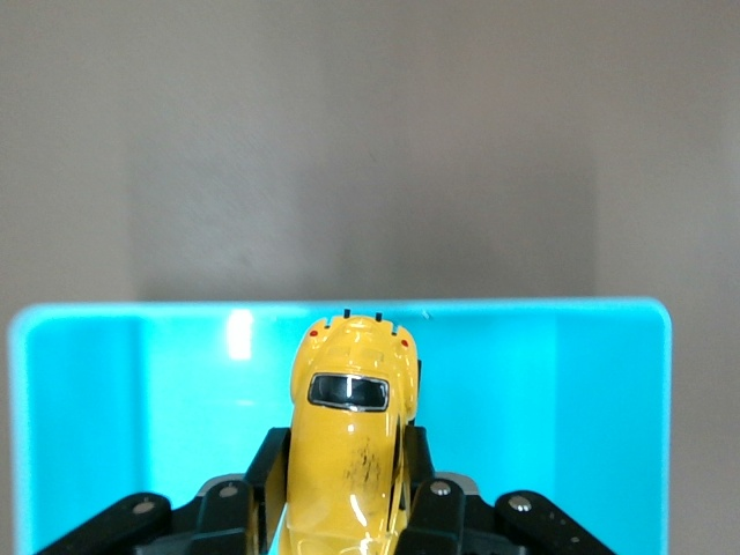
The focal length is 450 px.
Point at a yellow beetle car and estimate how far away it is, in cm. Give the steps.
Pixel: (355, 369)
Edges: (292, 431), (402, 440)
Apparent span = √((402 - 292)² + (440 - 431)²) = 110 px
True span ≈ 3.6 cm
Distance from the camera = focal length · true span / apparent span = 450 · 3.6 / 110 = 14.7 cm
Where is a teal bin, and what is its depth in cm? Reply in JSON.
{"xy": [137, 398], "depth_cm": 28.9}
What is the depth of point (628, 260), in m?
0.340
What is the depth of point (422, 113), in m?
0.316
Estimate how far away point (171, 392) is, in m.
0.297
